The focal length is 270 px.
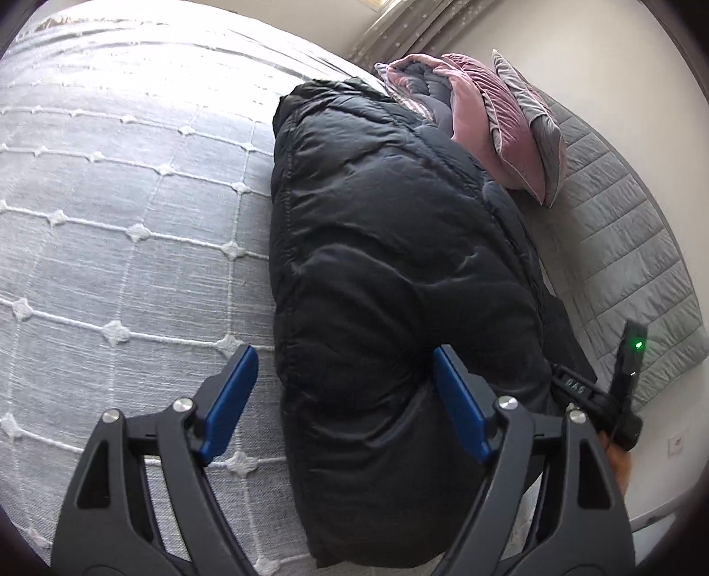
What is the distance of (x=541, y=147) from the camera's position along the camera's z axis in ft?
2.24

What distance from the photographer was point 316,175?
0.15 metres

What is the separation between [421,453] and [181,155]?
28.6 centimetres

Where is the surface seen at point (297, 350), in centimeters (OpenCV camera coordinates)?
(-1.9, 2.8, 11.1)

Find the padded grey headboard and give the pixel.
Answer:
(629, 244)

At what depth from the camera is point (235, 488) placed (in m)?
0.12

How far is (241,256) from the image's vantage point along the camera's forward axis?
191 mm

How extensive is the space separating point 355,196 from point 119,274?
151mm

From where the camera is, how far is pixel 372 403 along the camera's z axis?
0.353 feet

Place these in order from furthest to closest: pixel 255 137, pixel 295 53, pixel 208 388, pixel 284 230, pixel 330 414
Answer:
pixel 295 53 → pixel 255 137 → pixel 284 230 → pixel 330 414 → pixel 208 388

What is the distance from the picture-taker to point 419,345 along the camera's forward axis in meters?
0.12

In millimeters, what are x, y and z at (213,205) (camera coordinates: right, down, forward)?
(-105, -63, 197)

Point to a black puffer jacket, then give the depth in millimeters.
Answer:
(377, 221), 128 millimeters

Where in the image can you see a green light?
(639, 345)

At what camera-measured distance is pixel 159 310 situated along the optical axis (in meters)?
0.14

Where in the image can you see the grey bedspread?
[111,221]

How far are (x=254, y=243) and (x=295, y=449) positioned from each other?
15.3 centimetres

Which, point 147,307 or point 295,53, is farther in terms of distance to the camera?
point 295,53

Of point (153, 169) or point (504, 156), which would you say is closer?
point (153, 169)

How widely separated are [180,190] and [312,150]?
117 mm

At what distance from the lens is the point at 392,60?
166.6cm
